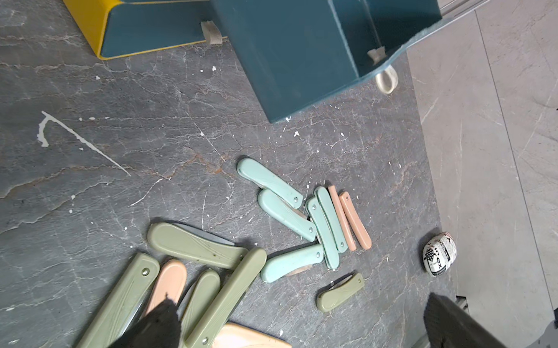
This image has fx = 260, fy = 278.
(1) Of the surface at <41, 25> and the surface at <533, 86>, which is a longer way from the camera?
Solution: the surface at <533, 86>
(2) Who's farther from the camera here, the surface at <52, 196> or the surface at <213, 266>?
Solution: the surface at <213, 266>
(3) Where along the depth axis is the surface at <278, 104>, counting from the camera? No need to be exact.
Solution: 13 cm
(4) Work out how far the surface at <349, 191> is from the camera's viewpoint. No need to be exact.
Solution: 42 cm
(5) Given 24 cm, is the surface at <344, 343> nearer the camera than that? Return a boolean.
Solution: false
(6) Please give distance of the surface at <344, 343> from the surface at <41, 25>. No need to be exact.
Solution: 44 cm
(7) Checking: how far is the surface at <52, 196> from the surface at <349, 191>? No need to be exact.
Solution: 36 cm
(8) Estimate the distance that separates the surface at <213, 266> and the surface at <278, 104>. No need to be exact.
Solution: 19 cm
